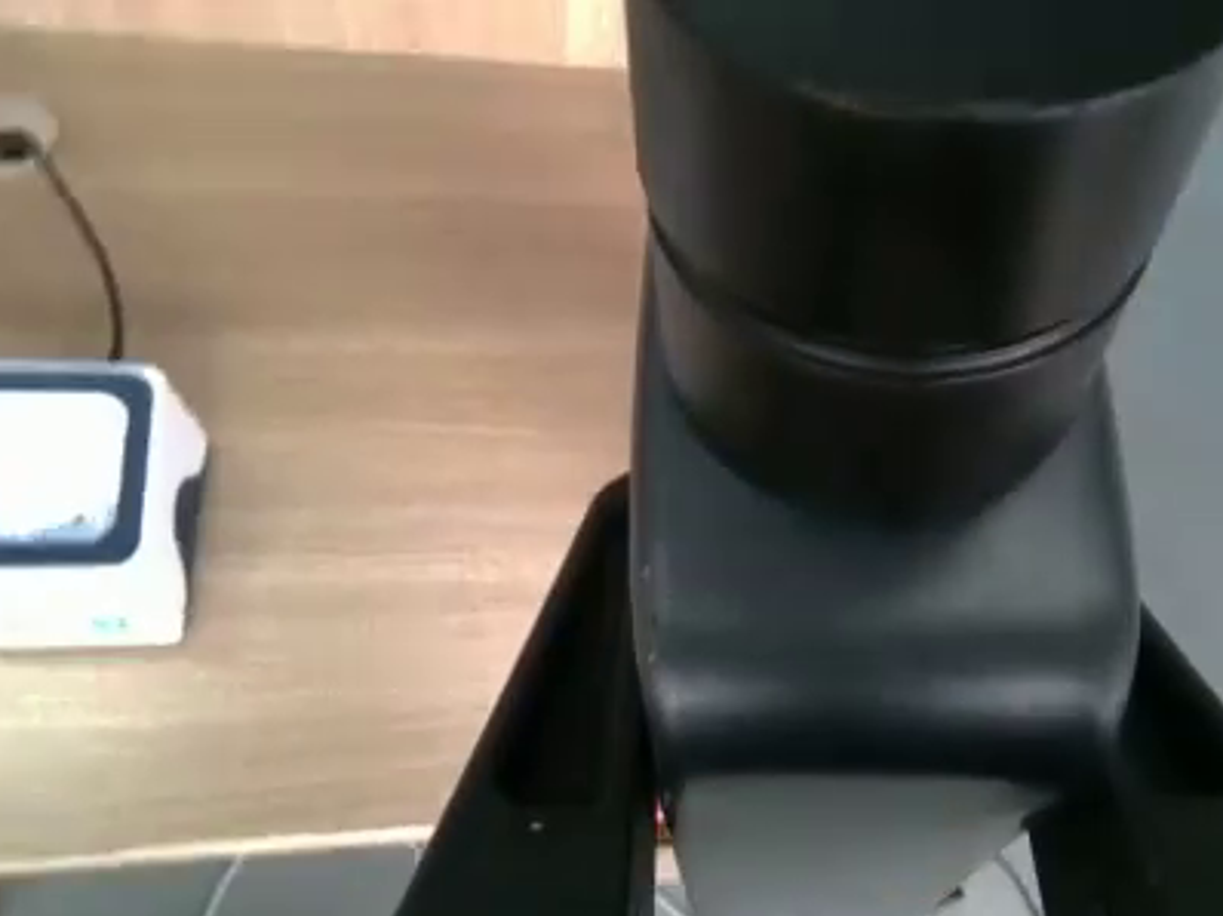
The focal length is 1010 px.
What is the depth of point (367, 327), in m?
0.556
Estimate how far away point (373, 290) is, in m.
0.564
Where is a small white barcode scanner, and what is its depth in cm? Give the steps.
Location: (53, 505)
Edges: (46, 648), (62, 359)
Apparent size = sqrt((62 - 46)^2 + (648 - 359)^2) = 289 px
Actual size: about 13.3 cm
Distance = focal length * actual size / apparent size = 1010 * 13.3 / 289 = 46.5 cm
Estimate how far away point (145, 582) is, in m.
0.431
